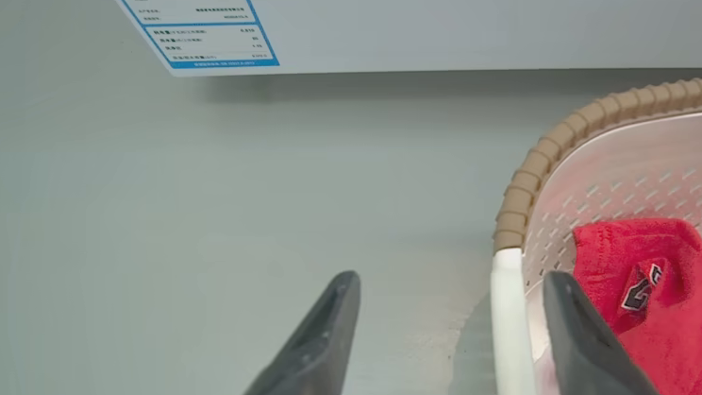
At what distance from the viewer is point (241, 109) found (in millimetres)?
396

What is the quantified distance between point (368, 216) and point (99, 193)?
19.9cm

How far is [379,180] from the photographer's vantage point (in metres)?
0.35

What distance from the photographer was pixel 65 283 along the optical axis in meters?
0.35

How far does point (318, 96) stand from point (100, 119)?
170 mm

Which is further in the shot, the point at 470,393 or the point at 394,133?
the point at 394,133

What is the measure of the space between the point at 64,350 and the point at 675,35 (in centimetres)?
44.7

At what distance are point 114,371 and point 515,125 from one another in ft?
1.06

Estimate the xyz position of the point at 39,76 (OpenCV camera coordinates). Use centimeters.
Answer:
(-24.9, -9.6, 44.3)

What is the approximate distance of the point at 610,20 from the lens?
0.28 metres

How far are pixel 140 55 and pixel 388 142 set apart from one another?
0.736 feet

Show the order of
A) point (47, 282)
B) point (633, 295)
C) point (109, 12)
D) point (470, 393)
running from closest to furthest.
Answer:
point (633, 295) → point (470, 393) → point (47, 282) → point (109, 12)

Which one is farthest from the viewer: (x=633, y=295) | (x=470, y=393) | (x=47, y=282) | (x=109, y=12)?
(x=109, y=12)

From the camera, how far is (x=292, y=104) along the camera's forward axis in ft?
1.28

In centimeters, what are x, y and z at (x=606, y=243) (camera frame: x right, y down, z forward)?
(11.6, 1.9, 19.4)

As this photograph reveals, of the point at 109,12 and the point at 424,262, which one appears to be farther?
the point at 109,12

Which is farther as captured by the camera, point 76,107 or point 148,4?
point 76,107

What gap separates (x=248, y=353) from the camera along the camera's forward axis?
11.75 inches

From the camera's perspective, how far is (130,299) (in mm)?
335

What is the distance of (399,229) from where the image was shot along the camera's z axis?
0.33 m

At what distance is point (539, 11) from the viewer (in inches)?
11.03

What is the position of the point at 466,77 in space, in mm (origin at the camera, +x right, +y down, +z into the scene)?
(93, -96, 377)

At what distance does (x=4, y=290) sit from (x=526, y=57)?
391 millimetres
